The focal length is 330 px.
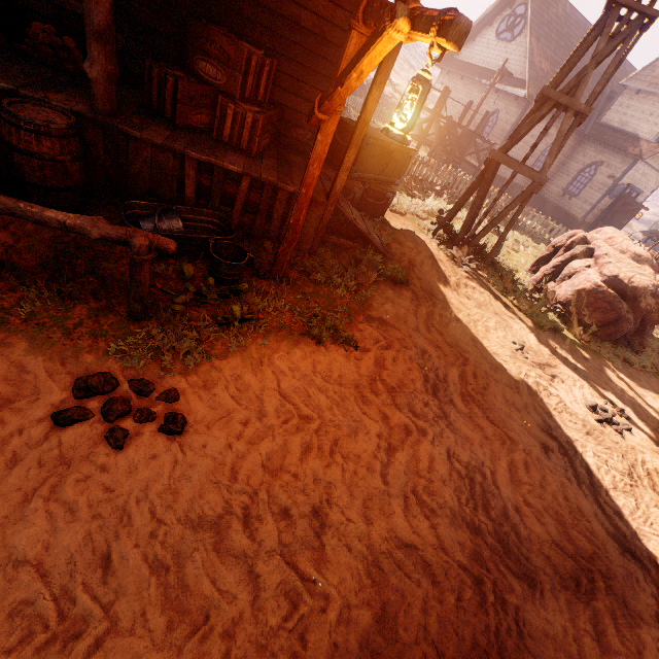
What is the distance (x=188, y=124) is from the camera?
15.8 feet

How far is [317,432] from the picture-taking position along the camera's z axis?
125 inches

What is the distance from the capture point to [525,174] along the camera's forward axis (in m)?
7.63

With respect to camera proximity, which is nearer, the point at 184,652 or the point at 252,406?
the point at 184,652

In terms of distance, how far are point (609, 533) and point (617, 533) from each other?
123 millimetres

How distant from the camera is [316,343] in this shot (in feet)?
13.4

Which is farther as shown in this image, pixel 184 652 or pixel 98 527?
pixel 98 527

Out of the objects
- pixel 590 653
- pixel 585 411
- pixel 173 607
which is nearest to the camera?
pixel 173 607

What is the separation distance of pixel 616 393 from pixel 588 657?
5.41m

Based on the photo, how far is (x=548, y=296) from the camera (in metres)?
8.16

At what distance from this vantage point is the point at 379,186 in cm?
769

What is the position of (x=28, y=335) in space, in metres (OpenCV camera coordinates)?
(-2.52, 0.05, 2.76)

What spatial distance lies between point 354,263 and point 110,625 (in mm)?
5156

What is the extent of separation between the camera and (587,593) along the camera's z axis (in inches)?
119

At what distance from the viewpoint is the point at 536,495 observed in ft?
12.1

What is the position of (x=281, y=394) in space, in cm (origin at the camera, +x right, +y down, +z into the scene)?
(-49, 66, 335)

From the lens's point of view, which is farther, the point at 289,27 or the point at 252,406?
the point at 289,27

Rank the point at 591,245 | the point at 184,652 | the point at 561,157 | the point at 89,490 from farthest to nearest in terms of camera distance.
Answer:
the point at 561,157
the point at 591,245
the point at 89,490
the point at 184,652

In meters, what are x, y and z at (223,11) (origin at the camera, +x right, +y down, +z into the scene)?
(-1.56, -4.68, 4.86)

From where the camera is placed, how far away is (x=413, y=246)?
7000mm

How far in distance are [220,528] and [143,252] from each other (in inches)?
89.3

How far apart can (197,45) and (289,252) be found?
3166 millimetres

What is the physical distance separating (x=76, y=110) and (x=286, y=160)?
288 cm
